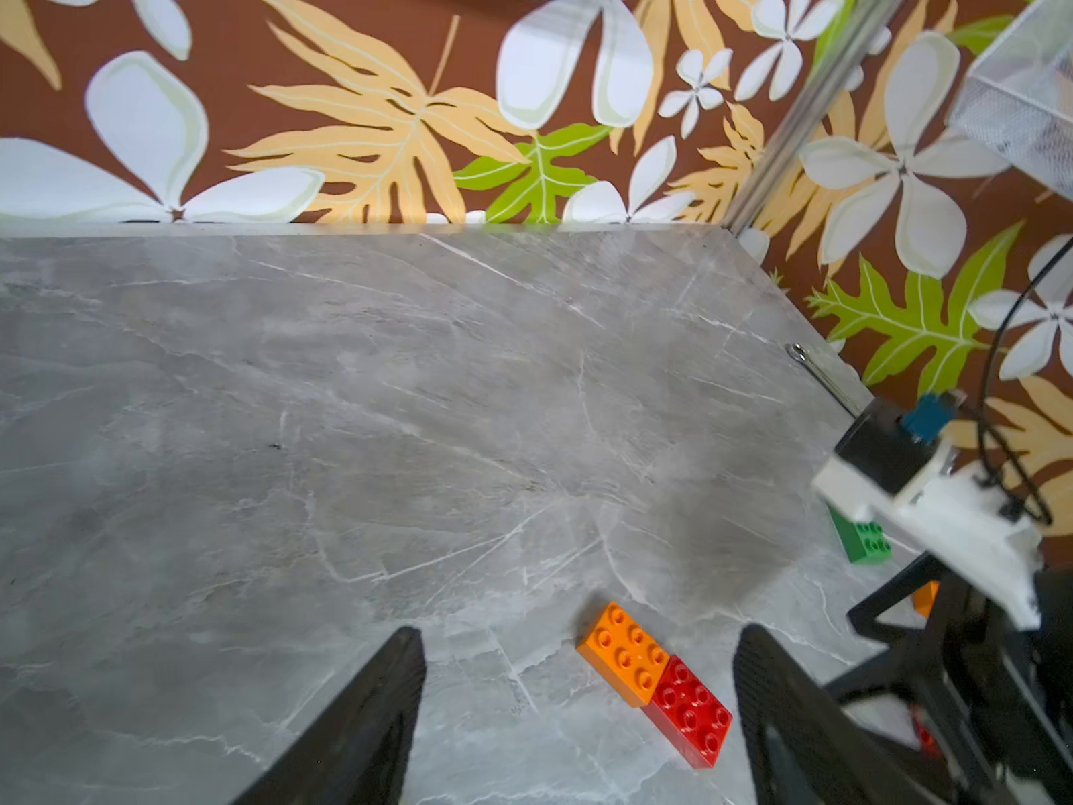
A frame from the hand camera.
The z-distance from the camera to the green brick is 40.5 centimetres.
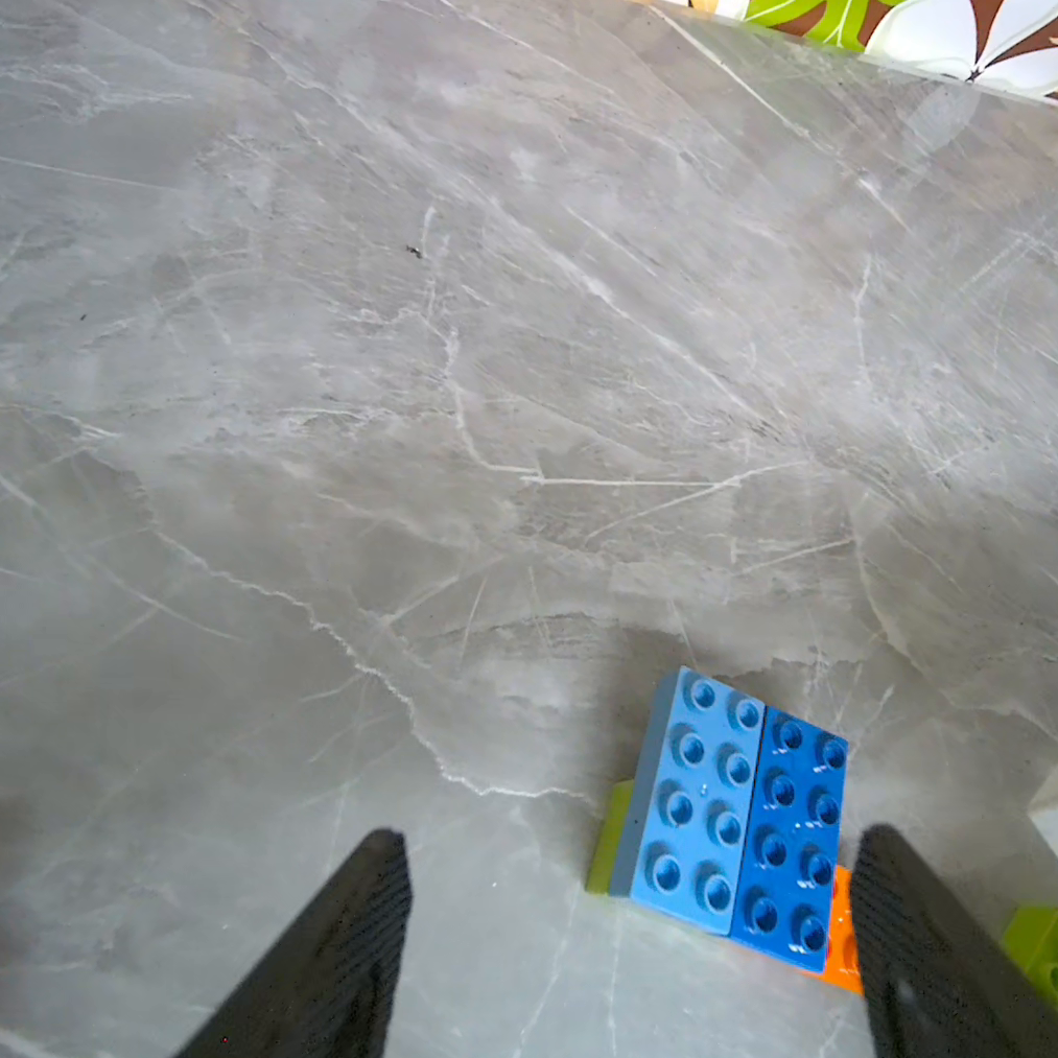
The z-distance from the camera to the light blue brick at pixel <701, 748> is 21.2 centimetres.
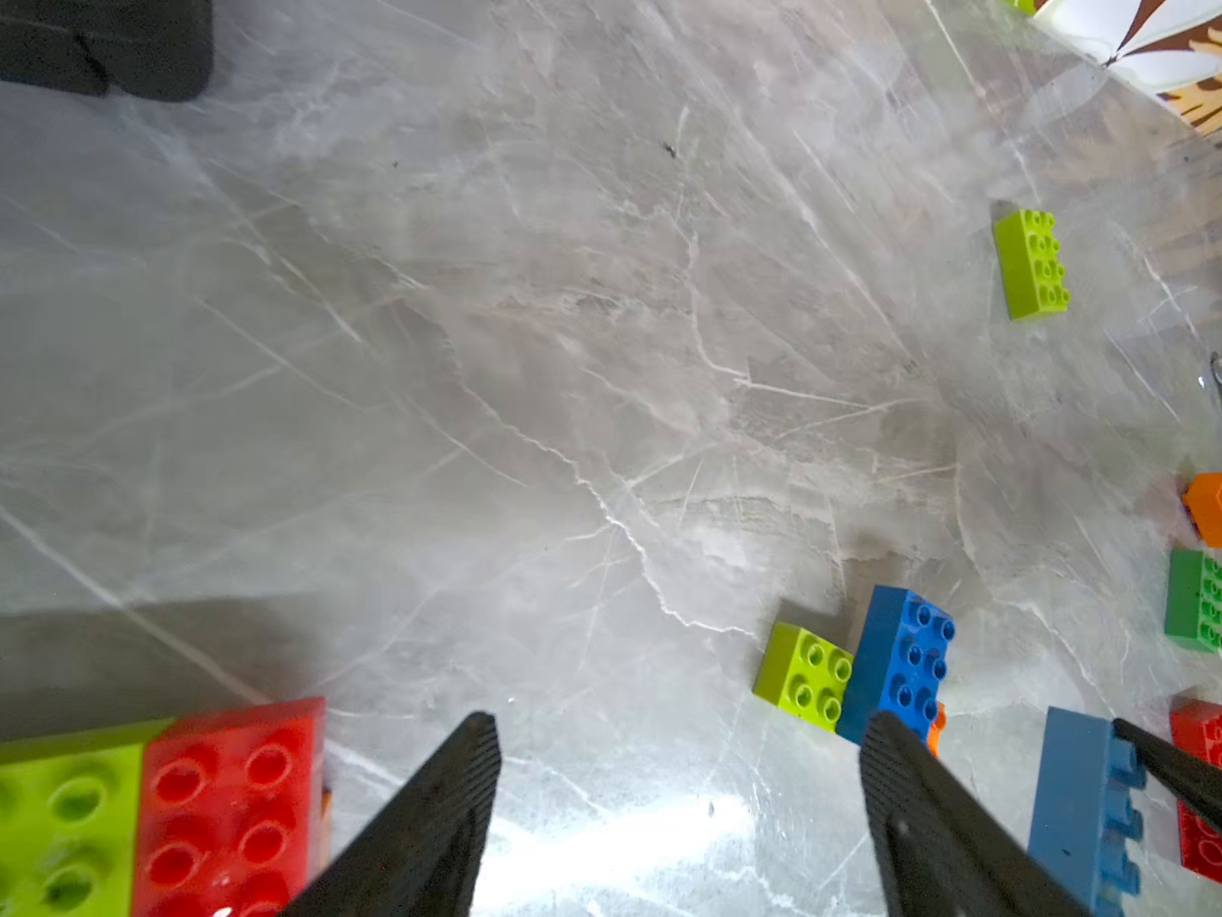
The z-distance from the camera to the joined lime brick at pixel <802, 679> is 21.7 centimetres.
